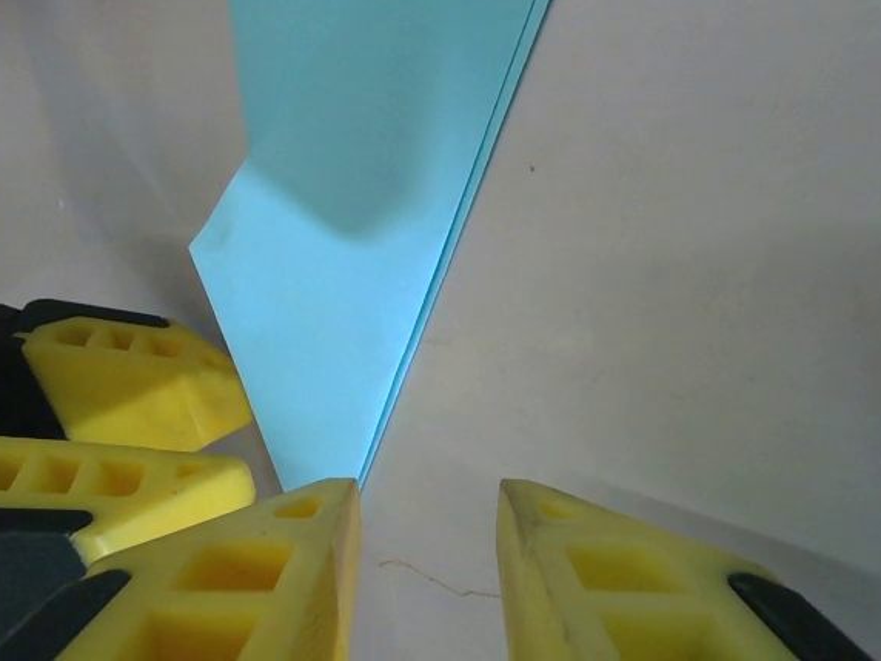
[INFO] the paper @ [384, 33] offset from fingertips: Left 0.9 cm / up 6.5 cm / forward 5.4 cm.
